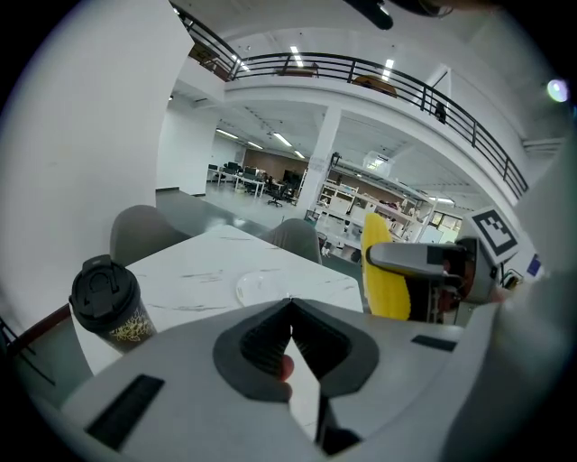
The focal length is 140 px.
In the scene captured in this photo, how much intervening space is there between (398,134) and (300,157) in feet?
12.406

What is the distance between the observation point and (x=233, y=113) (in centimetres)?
325.8

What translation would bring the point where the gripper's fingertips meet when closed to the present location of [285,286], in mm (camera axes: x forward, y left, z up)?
(315, 19, -125)

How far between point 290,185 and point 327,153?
343.4cm

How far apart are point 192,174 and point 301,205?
12.276 ft

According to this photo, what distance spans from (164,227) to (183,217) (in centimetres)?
218.7

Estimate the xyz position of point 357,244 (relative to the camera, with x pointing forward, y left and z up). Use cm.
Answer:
(228.2, -122.9, -24.1)

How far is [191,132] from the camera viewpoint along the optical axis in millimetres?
2924

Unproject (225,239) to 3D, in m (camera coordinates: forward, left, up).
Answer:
(0.562, 0.273, -0.035)

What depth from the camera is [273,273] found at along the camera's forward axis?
462 mm

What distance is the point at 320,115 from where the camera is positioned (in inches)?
84.36

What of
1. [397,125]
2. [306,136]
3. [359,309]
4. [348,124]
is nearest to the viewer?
[359,309]

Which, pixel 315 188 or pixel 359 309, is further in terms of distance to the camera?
pixel 315 188

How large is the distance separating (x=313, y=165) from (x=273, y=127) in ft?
10.738

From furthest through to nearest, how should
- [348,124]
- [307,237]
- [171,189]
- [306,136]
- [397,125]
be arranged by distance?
1. [306,136]
2. [171,189]
3. [348,124]
4. [397,125]
5. [307,237]

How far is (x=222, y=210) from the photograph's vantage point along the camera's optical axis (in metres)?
3.108

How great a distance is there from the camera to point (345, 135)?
2959 mm

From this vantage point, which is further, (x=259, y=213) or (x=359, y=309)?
(x=259, y=213)

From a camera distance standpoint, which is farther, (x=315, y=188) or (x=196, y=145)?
(x=196, y=145)

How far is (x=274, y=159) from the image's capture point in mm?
5210

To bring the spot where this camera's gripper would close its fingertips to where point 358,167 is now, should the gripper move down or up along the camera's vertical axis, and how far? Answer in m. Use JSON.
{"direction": "up", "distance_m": 1.059}

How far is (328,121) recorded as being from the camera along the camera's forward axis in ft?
5.758

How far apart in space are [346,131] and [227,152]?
15.130ft

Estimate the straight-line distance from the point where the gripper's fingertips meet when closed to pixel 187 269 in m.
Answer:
0.400

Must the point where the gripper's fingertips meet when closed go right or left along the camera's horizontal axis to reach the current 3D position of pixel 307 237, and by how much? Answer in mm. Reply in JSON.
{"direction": "right", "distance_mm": 126}

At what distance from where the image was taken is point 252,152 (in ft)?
17.426

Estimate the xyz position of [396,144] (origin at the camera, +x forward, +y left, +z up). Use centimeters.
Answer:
(227.7, -240.4, 194.2)
